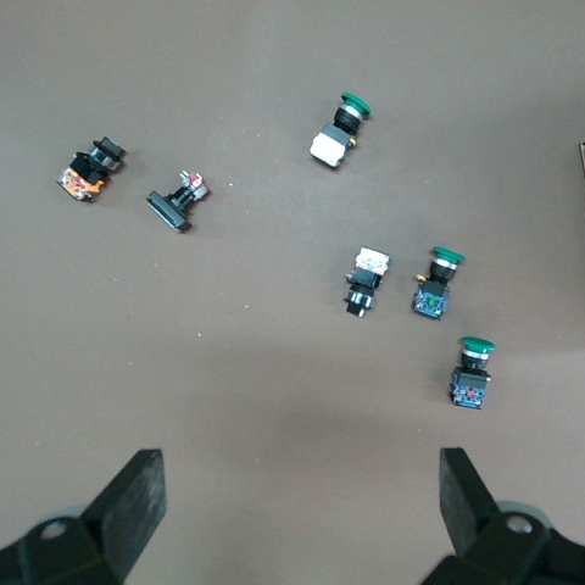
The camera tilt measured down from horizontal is 82 degrees.
